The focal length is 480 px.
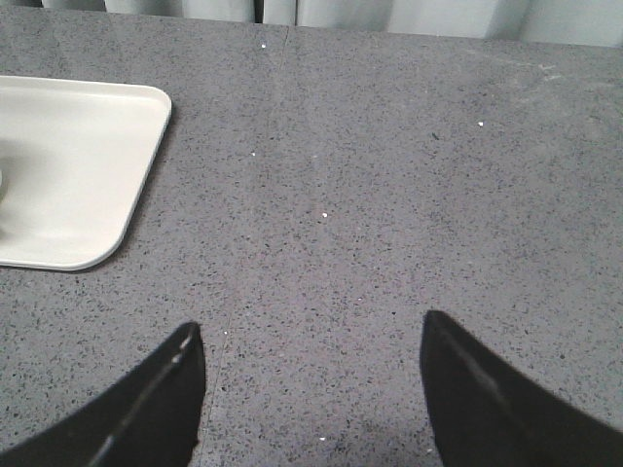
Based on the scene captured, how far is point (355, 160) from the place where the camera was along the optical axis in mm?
449

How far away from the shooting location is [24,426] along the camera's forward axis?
0.29 metres

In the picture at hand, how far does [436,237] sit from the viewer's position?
15.44 inches

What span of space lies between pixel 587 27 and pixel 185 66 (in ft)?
1.58

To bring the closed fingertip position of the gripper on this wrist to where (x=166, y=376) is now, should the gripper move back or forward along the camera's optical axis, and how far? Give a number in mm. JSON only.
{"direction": "back", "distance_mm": 29}

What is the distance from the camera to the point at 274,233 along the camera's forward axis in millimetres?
393

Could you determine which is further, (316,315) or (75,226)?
(75,226)

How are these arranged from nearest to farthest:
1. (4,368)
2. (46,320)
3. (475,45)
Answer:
(4,368) → (46,320) → (475,45)

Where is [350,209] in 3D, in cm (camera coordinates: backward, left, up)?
(-41.1, -3.1, 1.2)

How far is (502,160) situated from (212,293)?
11.57 inches

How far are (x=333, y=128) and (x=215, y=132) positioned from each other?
0.383 ft

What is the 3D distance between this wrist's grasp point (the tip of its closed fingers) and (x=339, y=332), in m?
0.23

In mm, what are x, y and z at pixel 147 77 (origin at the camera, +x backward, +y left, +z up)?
(-526, 183, 160)

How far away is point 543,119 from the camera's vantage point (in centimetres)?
49.2

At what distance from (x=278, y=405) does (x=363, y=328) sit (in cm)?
7.9

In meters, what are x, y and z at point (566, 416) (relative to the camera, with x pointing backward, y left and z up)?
(-0.071, -0.037, -0.029)

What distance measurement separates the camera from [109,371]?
12.52 inches

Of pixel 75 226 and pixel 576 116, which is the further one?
pixel 576 116

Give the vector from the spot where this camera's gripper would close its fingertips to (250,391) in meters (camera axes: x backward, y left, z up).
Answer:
(-0.194, 0.042, -0.078)

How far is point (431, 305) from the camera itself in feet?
1.16

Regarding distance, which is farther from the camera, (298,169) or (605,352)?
(298,169)

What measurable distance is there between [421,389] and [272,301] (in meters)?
0.12

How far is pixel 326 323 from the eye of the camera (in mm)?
342

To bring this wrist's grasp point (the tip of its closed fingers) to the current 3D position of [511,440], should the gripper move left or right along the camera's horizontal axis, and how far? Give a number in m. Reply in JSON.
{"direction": "right", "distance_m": 0.028}

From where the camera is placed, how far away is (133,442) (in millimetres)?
74

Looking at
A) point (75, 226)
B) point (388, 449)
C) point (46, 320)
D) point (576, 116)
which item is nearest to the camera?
point (388, 449)

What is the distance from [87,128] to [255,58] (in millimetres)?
201
